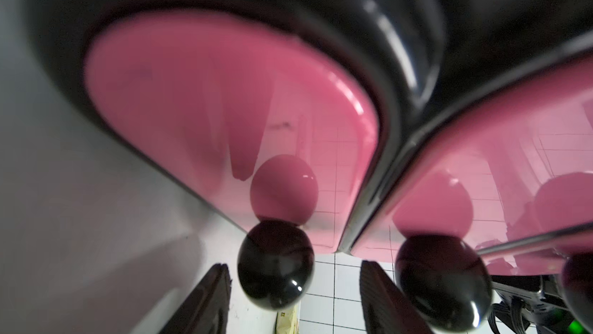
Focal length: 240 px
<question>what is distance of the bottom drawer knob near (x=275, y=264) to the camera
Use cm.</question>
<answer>8.3</answer>
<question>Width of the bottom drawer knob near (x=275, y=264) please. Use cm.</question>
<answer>2.8</answer>
